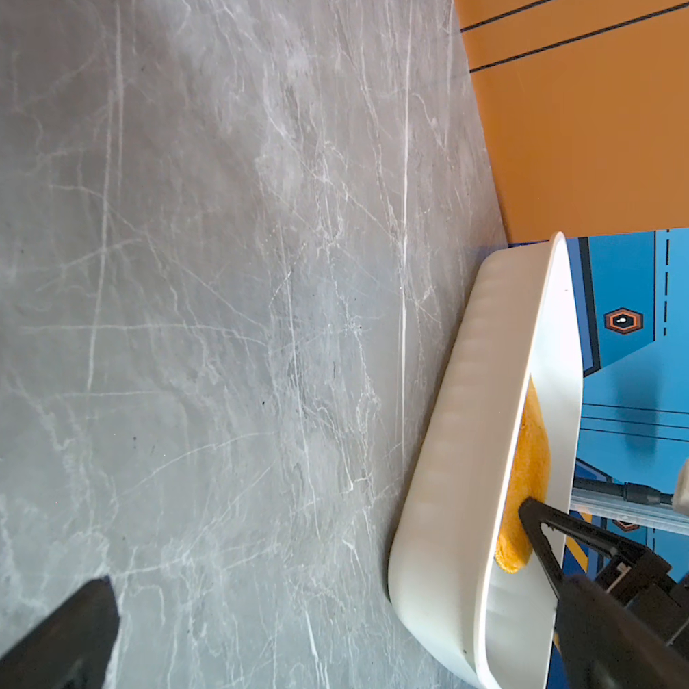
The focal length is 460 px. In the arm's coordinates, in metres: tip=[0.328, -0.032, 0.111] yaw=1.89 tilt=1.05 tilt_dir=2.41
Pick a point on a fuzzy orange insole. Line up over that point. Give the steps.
Fuzzy orange insole: pixel (530, 473)
Spot straight below the gripper: (92, 506)
Gap right in the picture: about 0.300 m
Gap up in the picture: about -0.052 m (measured in the arm's xy plane; from this camera angle, the point appears above the landing spot)
Picture right, in the arm's axes = (cos(yaw), sin(yaw)) = (cos(1.89), sin(1.89)) = (-0.314, 0.949)
Picture up, in the arm's axes = (-sin(yaw), cos(yaw)) = (-0.949, -0.314)
Move = gap right * picture right + gap up * picture up = 0.300 * (-0.314, 0.949) + (-0.052) * (-0.949, -0.314) = (-0.045, 0.301) m
Goal = tip + move = (0.328, -0.032) + (-0.045, 0.301) = (0.283, 0.269) m
Length of the move = sqrt((-0.045)^2 + 0.301^2) = 0.304 m
Lined up before the move (within 0.02 m)? 0.304 >= 0.02, so no
